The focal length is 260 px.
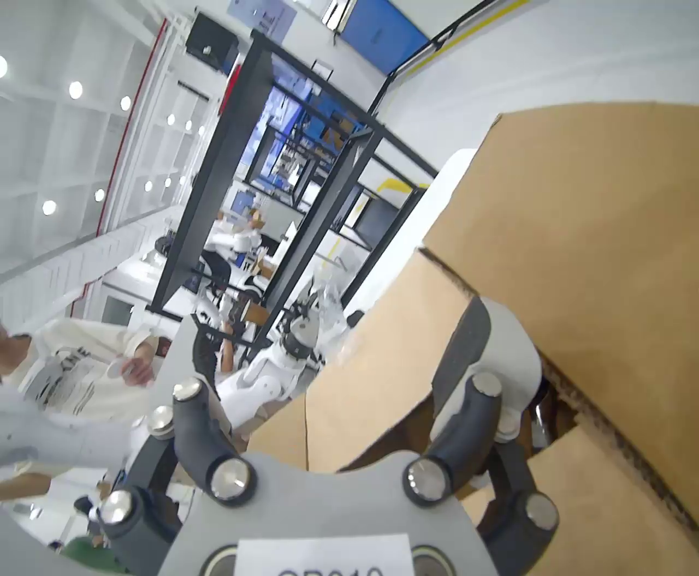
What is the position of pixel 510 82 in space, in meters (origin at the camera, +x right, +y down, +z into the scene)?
(0.997, -1.264, 1.452)

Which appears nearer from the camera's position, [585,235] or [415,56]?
[585,235]

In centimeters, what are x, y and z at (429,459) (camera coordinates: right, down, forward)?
(2.0, 3.9, 6.2)

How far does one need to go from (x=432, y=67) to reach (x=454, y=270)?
3.499 metres

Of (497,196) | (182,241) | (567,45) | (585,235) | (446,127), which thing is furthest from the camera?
(446,127)

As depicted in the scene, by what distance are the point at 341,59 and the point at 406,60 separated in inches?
35.25

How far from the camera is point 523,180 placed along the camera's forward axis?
0.545ft

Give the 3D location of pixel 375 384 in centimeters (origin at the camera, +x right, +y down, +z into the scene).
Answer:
(2.7, 7.8, 22.7)

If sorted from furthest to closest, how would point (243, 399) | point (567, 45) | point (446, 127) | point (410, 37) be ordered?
1. point (410, 37)
2. point (446, 127)
3. point (567, 45)
4. point (243, 399)

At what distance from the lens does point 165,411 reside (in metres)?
0.079

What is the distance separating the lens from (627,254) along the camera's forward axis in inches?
4.23

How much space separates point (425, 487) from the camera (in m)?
0.054

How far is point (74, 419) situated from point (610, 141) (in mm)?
776

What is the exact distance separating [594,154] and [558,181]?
0.021 m

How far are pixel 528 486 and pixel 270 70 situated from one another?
39.32 inches

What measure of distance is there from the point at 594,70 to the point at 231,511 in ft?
5.795

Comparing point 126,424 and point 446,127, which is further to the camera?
point 446,127

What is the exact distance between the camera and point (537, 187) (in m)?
0.156

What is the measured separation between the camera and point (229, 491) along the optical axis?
0.173ft

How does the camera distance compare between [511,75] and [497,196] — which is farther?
[511,75]

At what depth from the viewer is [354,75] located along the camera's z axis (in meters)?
3.575

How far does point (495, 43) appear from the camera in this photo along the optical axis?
175.1 centimetres

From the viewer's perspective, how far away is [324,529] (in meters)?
0.050
